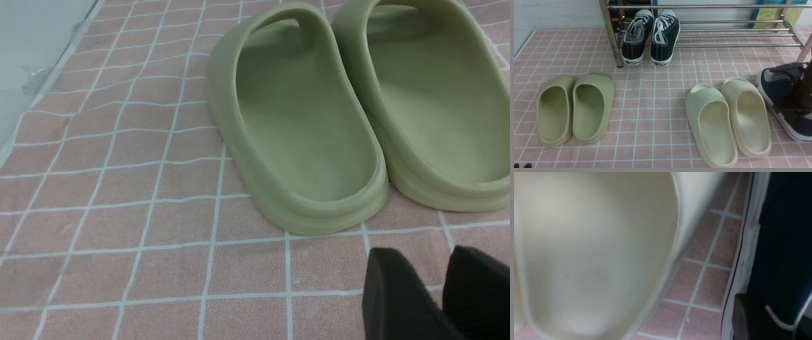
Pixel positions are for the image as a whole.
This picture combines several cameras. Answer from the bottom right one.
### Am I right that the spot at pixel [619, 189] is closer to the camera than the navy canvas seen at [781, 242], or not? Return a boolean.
false

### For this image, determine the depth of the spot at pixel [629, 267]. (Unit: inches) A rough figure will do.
About 6 in.

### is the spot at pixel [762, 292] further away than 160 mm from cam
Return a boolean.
false

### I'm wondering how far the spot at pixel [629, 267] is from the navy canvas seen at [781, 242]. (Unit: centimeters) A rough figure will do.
Straight line: 10 cm.

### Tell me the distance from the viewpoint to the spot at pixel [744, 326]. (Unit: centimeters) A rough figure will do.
10 cm.

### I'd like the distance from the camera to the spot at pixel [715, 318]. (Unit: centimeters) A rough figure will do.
The spot at pixel [715, 318] sits about 20 cm away.

